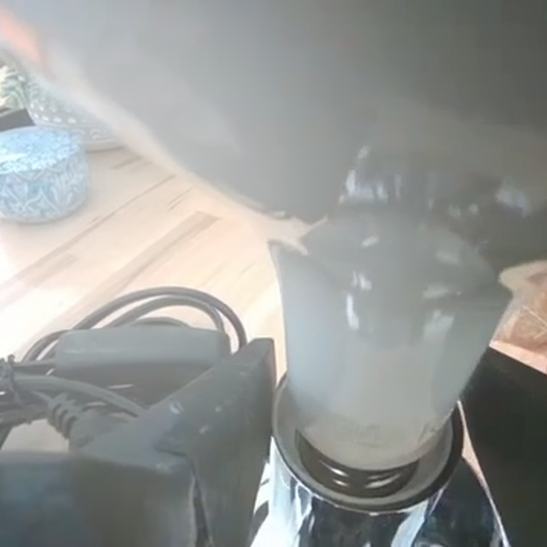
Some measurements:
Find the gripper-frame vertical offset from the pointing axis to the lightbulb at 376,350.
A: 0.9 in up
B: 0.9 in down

A

